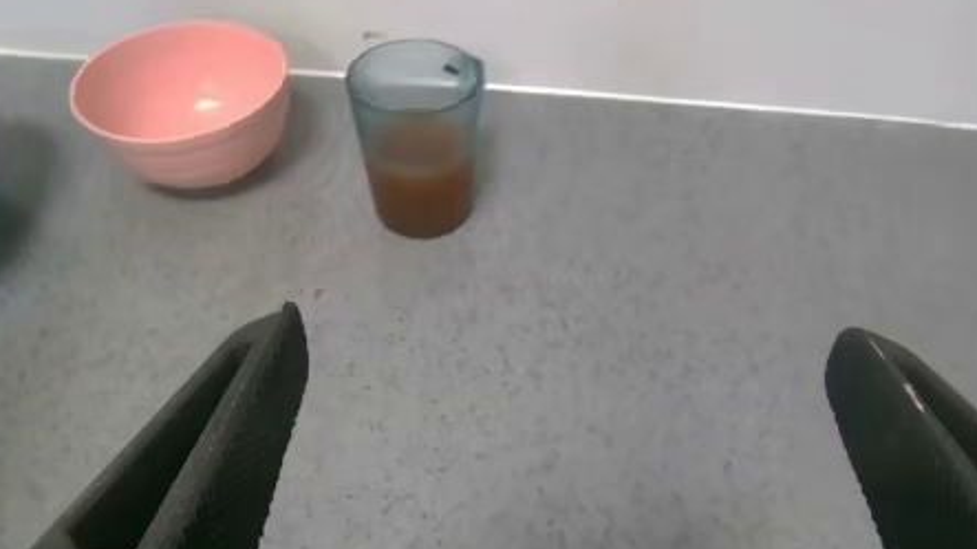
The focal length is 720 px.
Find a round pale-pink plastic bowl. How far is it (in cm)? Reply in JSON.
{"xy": [181, 100], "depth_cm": 54.6}
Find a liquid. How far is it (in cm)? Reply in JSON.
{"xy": [420, 162], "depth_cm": 45.5}
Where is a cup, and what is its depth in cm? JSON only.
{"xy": [415, 80], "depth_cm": 49.3}
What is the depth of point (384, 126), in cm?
43.4
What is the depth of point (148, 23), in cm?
59.8
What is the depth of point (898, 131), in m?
0.602
